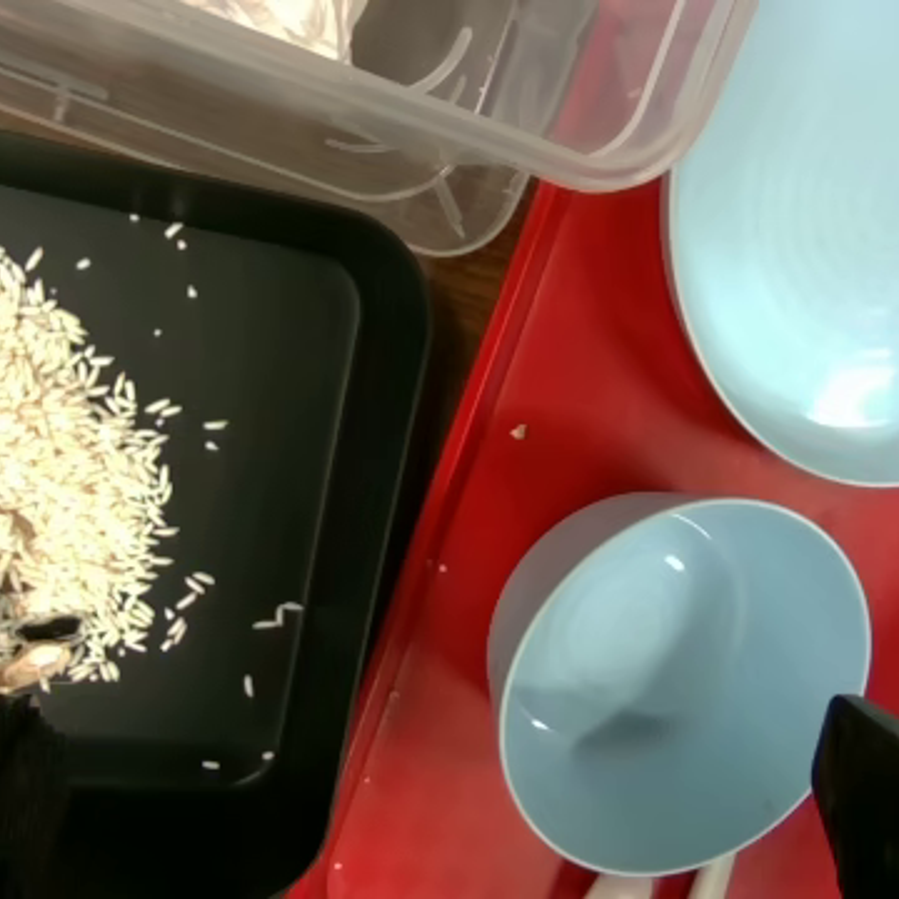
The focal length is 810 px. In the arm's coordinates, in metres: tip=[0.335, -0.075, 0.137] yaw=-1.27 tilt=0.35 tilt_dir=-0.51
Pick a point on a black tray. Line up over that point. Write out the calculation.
Black tray: pixel (293, 375)
Spot straight below the gripper: (307, 465)
Offset right in the image: about -0.003 m
Offset up in the image: about 0.026 m
Image right, in the arm's axes = (cos(yaw), sin(yaw)) = (cos(-1.27), sin(-1.27)) = (0.296, -0.955)
Image up, in the arm's axes = (-sin(yaw), cos(yaw)) = (0.955, 0.296)
Move = offset right * image right + offset up * image up = -0.003 * (0.296, -0.955) + 0.026 * (0.955, 0.296) = (0.024, 0.011) m
Goal = tip + move = (0.335, -0.075) + (0.024, 0.011) = (0.359, -0.064) m
Length of the move = sqrt(0.024^2 + 0.011^2) = 0.026 m
Lined up already (within 0.02 m)? 0.026 >= 0.02, so no
